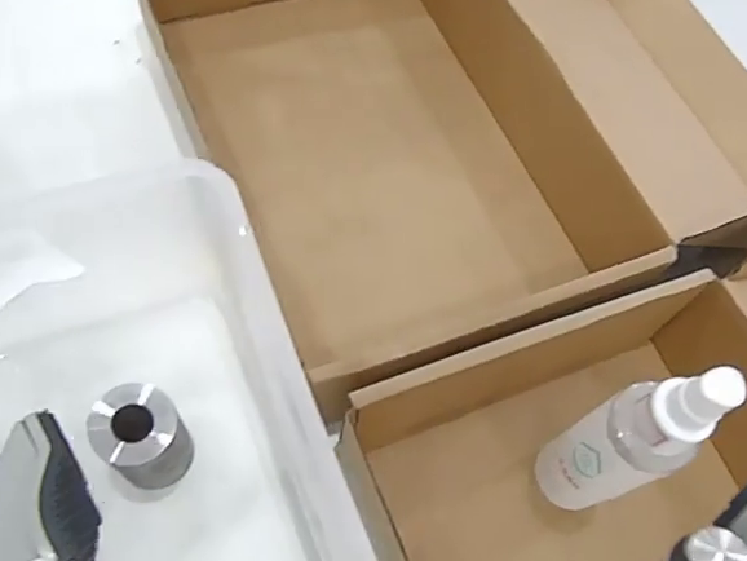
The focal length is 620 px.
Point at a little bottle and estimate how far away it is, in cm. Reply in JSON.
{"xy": [632, 438], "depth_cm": 24.4}
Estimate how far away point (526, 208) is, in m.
0.404
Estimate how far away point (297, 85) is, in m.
0.416
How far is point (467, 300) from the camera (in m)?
0.371
